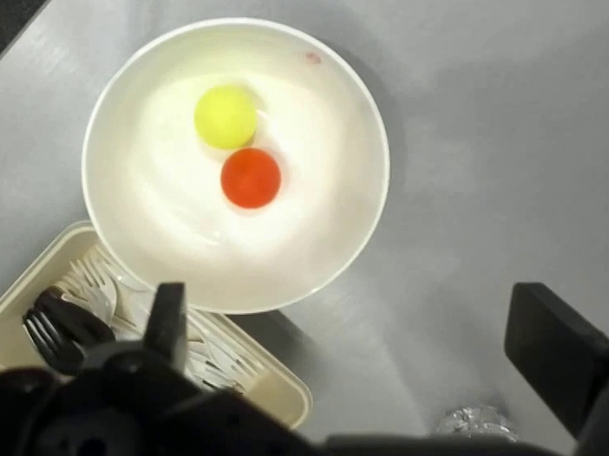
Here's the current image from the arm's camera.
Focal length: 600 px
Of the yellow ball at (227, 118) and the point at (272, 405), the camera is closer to the yellow ball at (227, 118).
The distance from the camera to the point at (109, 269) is 42 cm.
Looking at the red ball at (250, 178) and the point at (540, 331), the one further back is the red ball at (250, 178).
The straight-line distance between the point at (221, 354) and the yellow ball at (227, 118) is 19 cm.
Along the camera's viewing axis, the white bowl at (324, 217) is 39 cm out.
